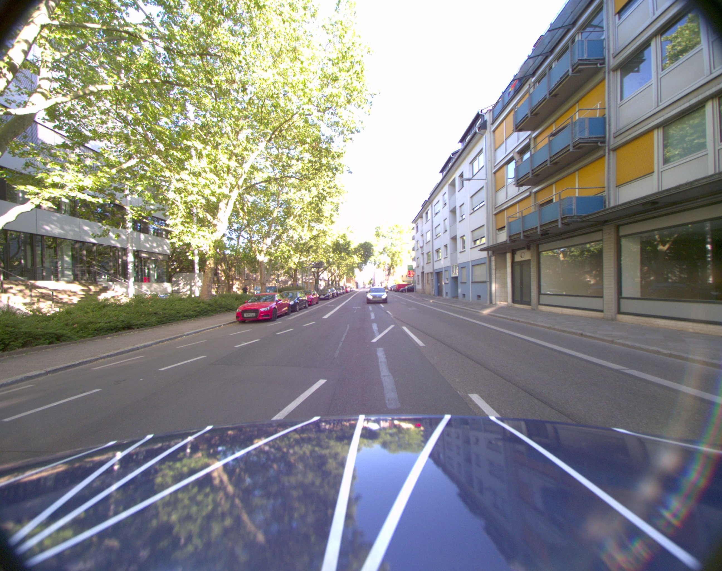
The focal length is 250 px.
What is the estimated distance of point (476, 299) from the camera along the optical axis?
65.8ft

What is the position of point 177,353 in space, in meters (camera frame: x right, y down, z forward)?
(-5.21, 1.85, 7.14)

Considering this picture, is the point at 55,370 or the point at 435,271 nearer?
the point at 55,370

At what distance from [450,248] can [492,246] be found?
11.0 metres

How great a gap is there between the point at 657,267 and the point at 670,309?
815 centimetres

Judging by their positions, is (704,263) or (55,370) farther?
(704,263)

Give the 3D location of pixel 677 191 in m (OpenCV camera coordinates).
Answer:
(7.77, -2.37, 6.27)

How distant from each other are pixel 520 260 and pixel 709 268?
855 centimetres

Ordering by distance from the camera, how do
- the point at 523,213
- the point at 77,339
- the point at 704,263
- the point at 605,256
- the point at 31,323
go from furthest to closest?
1. the point at 704,263
2. the point at 523,213
3. the point at 605,256
4. the point at 77,339
5. the point at 31,323

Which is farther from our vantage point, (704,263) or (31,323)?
(704,263)

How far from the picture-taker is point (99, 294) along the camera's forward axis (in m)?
15.3

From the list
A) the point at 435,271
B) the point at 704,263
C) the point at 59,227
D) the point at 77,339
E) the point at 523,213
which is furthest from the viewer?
the point at 435,271

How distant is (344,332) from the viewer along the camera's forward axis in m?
9.37

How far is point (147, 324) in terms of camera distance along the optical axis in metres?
10.1

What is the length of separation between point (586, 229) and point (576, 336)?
4.89 m

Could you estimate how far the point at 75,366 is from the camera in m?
5.98

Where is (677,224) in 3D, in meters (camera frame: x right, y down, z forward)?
(8.85, -1.79, 7.12)

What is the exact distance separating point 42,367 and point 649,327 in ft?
53.8

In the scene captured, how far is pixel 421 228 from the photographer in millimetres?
39908

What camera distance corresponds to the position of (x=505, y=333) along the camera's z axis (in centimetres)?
876

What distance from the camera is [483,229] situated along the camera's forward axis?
61.3 feet

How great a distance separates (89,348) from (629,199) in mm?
17677

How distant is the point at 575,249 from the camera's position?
36.4ft
